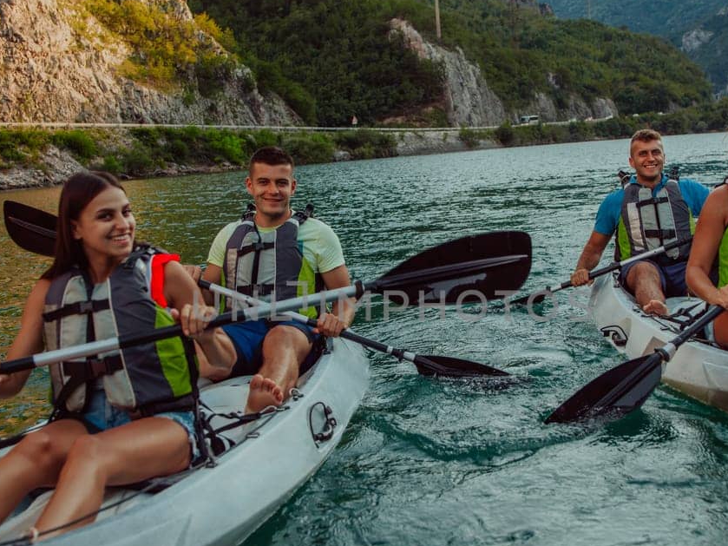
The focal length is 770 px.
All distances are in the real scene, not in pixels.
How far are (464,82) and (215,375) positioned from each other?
3043 inches

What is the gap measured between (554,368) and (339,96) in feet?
232

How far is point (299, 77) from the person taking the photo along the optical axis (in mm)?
76469

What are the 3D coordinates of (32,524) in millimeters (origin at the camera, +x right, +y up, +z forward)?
(-1457, -1111, 3388)

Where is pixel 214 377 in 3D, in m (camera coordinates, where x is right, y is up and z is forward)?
(-1.03, -0.73, 5.34)

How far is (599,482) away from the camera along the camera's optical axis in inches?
171

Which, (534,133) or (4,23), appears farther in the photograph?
(534,133)

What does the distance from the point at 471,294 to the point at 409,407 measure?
1.00m

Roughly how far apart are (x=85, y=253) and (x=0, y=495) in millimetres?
1188

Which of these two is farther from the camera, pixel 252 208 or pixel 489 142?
pixel 489 142

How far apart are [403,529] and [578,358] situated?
3524mm

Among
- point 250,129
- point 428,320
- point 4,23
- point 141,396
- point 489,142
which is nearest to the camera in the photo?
point 141,396

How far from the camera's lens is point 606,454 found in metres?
4.72

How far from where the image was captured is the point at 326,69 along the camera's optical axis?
77483 millimetres

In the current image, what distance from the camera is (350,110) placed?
73400mm

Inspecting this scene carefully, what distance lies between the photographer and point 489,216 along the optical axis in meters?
17.6

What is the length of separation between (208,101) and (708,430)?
5551 cm

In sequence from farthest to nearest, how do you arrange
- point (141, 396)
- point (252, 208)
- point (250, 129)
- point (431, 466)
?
point (250, 129), point (252, 208), point (431, 466), point (141, 396)

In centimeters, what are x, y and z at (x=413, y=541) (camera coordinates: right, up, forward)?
(25, -135, 380)

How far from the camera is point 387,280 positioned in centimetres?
554

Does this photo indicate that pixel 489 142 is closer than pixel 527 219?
No

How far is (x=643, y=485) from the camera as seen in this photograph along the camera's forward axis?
4.26m

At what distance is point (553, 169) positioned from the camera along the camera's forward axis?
116ft
